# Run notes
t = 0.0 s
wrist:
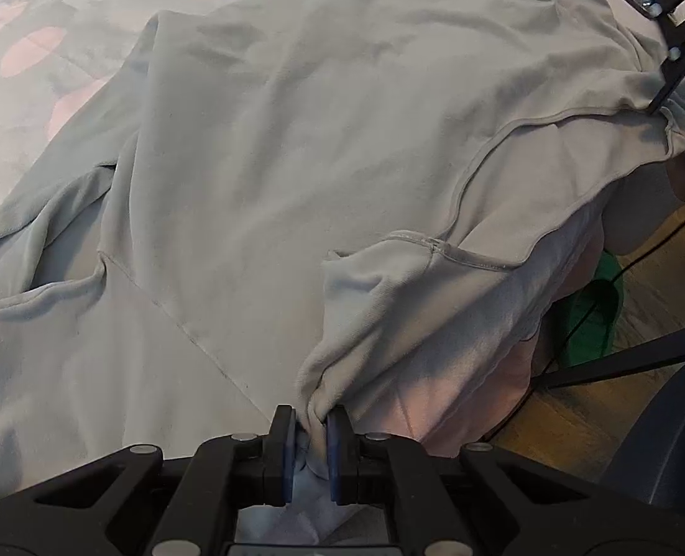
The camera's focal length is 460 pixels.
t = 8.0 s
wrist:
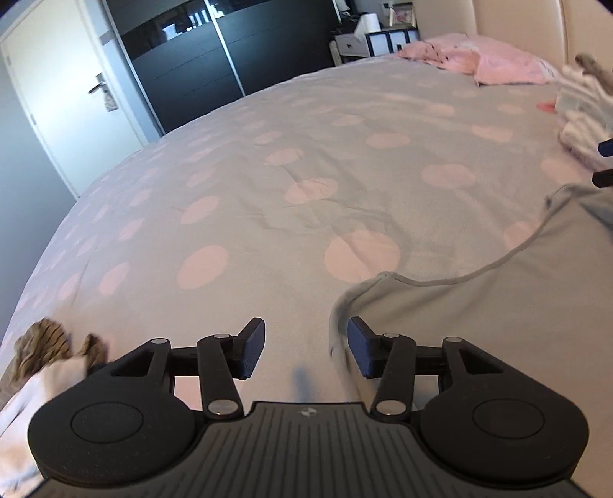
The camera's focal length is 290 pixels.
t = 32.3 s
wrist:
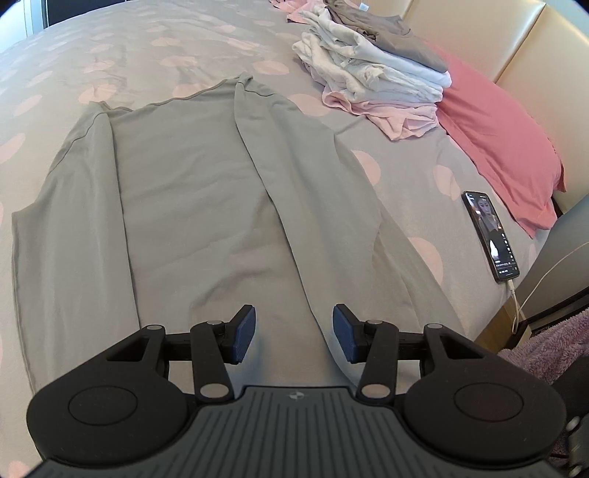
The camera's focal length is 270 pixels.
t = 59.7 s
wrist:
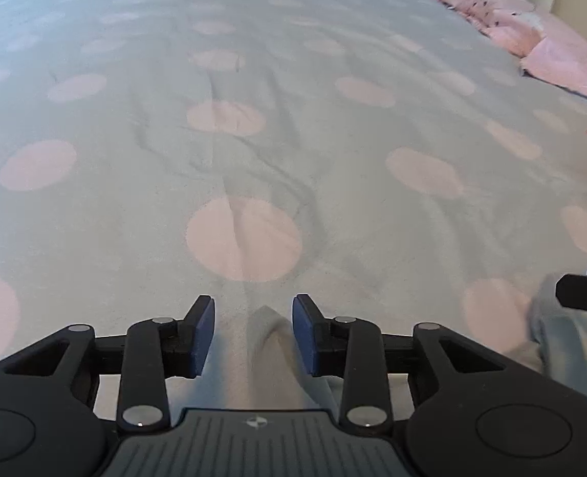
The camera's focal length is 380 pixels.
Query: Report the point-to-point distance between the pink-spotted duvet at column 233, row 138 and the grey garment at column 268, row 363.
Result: 19.2 cm
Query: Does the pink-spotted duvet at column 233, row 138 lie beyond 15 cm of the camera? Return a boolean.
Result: True
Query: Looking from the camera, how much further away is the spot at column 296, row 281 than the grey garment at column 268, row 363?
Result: 3.6 cm
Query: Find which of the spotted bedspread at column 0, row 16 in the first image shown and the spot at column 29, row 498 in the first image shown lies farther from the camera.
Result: The spotted bedspread at column 0, row 16 in the first image shown
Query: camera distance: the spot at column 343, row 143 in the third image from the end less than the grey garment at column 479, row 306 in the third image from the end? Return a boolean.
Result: False
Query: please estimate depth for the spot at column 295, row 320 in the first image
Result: 18.8 cm
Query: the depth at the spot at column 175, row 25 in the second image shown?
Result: 136.0 cm
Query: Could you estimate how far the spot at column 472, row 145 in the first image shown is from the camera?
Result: 21.9 cm
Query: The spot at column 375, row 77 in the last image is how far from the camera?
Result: 43.3 cm
